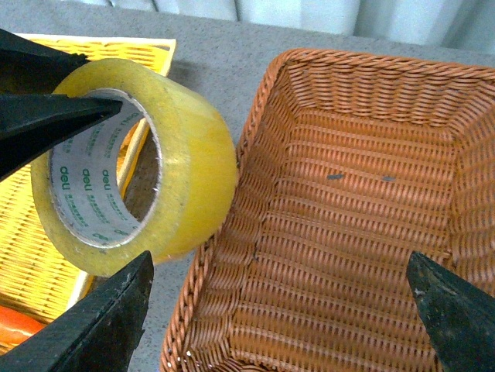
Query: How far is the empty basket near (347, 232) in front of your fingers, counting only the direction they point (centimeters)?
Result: About 16.1 cm.
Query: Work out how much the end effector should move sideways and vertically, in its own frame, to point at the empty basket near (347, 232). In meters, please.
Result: Shift 0.088 m to the right and 0.114 m down.
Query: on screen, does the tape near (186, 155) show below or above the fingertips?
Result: The tape near (186, 155) appears above the fingertips in the 2D image.
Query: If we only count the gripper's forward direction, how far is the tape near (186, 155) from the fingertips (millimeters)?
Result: I'd say 54 mm.
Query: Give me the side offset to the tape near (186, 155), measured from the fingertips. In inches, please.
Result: Looks like 1.4 in to the left.
